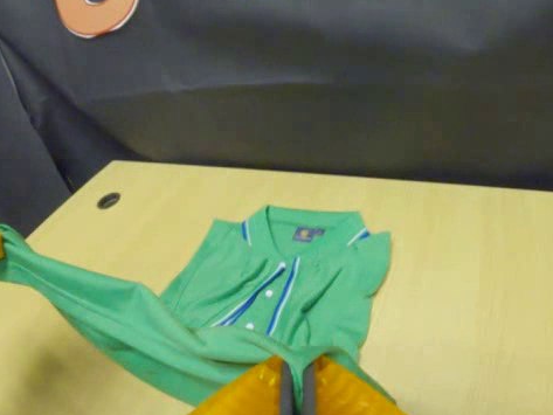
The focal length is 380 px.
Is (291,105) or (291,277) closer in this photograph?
(291,277)

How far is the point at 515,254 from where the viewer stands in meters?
0.39

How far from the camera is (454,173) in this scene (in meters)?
0.52

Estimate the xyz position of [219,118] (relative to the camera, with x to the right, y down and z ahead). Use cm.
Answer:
(-10.1, -17.4, 63.1)

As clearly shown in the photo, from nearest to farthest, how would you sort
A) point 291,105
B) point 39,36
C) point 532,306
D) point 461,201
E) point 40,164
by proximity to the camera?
1. point 532,306
2. point 461,201
3. point 291,105
4. point 39,36
5. point 40,164

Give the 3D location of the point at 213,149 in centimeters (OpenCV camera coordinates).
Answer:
(-12.0, -12.4, 69.4)

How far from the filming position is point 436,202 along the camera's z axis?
19.82 inches

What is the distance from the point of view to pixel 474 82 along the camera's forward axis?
40.2 centimetres

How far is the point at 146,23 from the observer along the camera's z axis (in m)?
0.55

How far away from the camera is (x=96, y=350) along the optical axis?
401 mm

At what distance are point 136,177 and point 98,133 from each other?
194mm

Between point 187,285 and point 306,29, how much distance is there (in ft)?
1.35

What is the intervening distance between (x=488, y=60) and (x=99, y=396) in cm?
64.2

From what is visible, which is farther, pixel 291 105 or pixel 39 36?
pixel 39 36

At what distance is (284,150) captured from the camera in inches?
24.70

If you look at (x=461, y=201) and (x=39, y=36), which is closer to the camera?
(x=461, y=201)

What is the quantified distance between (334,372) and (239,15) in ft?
1.74

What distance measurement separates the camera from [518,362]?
0.912 feet

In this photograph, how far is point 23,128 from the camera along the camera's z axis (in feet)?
2.65

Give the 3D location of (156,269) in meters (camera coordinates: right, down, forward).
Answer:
(-0.172, 0.101, 0.510)

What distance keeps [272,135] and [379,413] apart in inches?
21.92

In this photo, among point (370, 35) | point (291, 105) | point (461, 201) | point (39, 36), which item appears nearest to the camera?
point (370, 35)

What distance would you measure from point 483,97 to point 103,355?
60.3 cm
